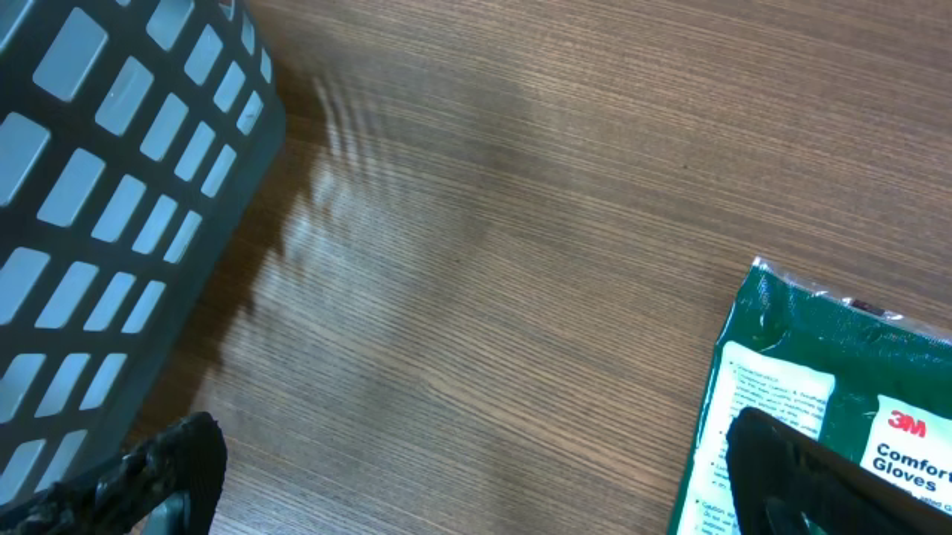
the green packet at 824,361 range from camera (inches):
9
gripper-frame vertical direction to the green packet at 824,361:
down
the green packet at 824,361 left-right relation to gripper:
right
